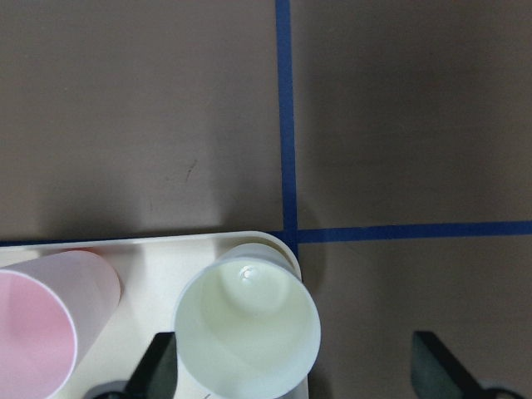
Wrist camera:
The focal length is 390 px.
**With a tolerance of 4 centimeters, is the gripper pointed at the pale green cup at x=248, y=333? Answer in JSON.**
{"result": false}

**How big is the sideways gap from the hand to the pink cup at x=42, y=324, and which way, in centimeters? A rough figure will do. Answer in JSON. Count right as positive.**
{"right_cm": -16}

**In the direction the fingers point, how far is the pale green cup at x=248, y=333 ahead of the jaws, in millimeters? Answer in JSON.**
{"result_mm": 102}

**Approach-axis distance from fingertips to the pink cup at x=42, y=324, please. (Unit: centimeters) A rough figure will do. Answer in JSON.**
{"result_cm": 9}

